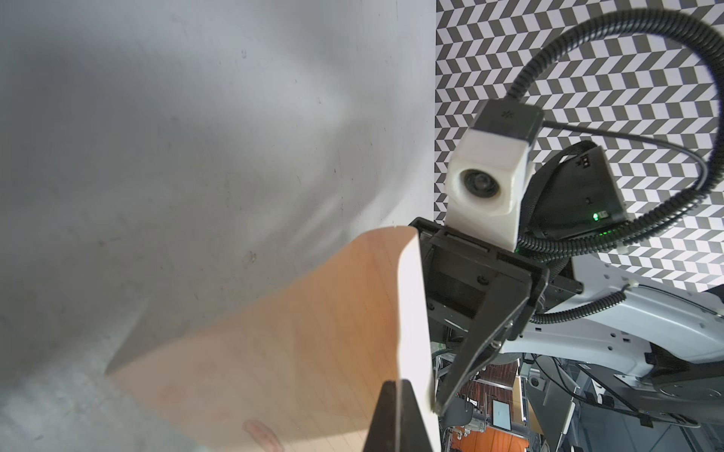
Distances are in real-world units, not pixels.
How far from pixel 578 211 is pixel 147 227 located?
0.772 ft

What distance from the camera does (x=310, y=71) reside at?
182 mm

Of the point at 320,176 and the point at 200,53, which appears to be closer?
the point at 200,53

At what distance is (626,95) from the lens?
1.468 feet

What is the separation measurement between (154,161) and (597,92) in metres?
0.653

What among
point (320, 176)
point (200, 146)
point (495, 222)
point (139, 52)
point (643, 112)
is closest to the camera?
point (139, 52)

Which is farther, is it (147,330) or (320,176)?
(320,176)

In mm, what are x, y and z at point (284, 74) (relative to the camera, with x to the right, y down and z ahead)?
(-53, -91, 158)

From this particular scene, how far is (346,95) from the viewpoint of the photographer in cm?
23.6

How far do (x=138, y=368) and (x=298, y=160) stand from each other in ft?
0.435

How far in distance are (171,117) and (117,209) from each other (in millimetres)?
39

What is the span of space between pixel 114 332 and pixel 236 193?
7.1 cm

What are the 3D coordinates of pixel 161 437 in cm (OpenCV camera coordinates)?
(-9.1, 8.4, 11.0)

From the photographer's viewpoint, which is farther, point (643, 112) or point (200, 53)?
point (643, 112)

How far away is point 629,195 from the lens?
0.501 meters

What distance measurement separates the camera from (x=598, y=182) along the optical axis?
0.539 feet

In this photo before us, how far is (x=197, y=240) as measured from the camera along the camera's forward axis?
11.6 cm

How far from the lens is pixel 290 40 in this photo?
15.9 centimetres

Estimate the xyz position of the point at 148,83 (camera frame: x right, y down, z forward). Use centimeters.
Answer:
(-8.1, -5.1, 9.3)

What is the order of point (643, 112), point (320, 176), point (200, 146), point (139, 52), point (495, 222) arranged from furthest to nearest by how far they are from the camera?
point (643, 112), point (320, 176), point (495, 222), point (200, 146), point (139, 52)

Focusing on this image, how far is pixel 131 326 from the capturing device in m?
0.096

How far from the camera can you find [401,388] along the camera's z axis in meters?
0.080

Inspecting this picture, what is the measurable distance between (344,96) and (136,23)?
16.5 centimetres
